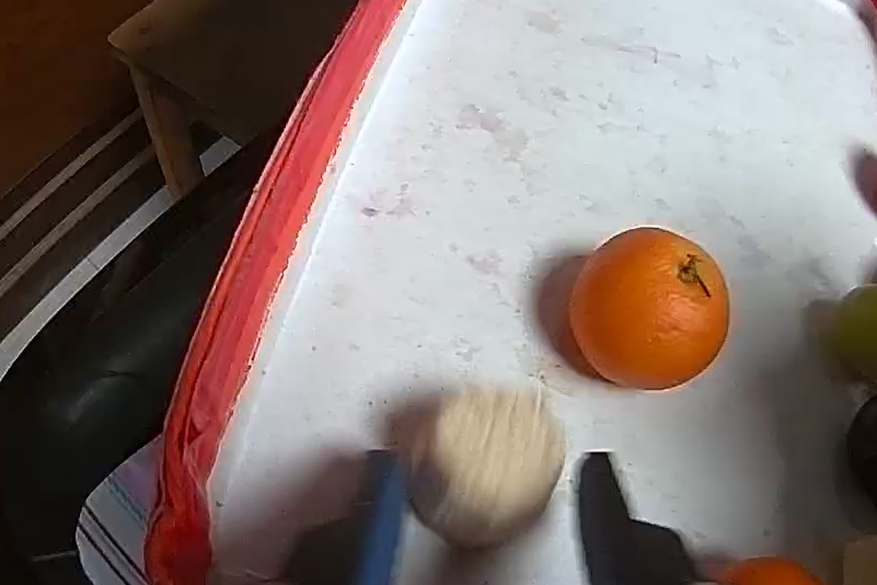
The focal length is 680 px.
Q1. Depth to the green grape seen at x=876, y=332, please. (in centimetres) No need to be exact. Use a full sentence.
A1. Seen from the camera, the green grape seen at x=876, y=332 lies at a depth of 15 centimetres.

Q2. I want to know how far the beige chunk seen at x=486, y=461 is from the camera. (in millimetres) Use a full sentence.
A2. The distance from the camera to the beige chunk seen at x=486, y=461 is 110 millimetres.

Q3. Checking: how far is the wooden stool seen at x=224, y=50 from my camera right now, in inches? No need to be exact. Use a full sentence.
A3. The camera sees the wooden stool seen at x=224, y=50 at a depth of 22 inches.

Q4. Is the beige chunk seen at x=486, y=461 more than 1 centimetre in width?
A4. Yes.

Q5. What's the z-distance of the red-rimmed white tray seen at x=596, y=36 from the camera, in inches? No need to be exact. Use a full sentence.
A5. Along the camera's viewing axis, the red-rimmed white tray seen at x=596, y=36 is 8 inches out.

